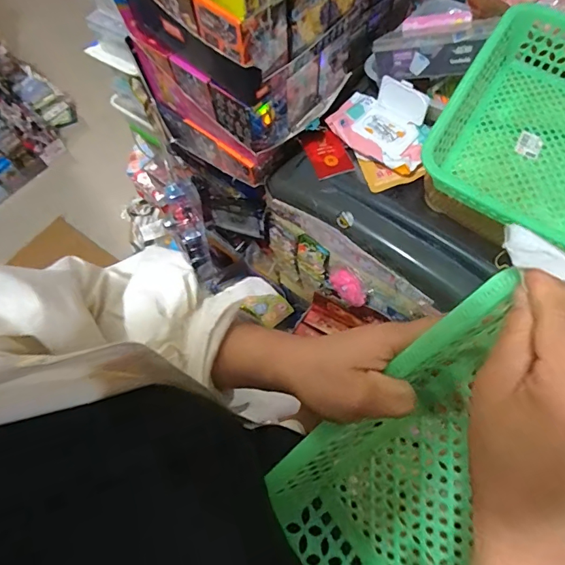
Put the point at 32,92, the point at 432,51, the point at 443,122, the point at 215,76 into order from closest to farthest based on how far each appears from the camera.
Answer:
the point at 443,122 → the point at 215,76 → the point at 432,51 → the point at 32,92

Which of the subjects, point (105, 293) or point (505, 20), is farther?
point (505, 20)

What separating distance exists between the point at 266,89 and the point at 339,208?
20.9 centimetres

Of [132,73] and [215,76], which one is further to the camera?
[132,73]

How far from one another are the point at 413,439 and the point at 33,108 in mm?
1768

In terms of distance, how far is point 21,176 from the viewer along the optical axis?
5.447 feet

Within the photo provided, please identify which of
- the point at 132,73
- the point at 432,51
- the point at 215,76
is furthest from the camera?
the point at 132,73

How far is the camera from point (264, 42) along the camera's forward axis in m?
0.46

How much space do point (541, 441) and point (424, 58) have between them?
1.890 ft

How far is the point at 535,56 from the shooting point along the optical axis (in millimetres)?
558

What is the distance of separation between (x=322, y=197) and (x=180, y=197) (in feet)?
0.91

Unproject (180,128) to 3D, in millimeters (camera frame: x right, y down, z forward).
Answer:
(-164, -252, 702)

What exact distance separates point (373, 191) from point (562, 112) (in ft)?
0.90

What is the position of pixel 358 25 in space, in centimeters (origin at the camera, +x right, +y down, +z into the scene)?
(12.1, -40.8, 65.2)

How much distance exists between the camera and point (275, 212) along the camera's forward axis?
2.393ft

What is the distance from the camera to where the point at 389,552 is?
1.269 feet

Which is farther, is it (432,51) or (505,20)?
(432,51)

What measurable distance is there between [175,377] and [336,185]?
451 millimetres

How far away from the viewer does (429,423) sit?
0.35 metres

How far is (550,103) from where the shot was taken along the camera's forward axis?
0.56 m

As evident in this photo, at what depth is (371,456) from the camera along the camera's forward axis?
1.261 ft

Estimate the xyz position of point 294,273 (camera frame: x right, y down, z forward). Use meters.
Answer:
(0.028, -0.023, 0.931)

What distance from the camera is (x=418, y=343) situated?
282mm
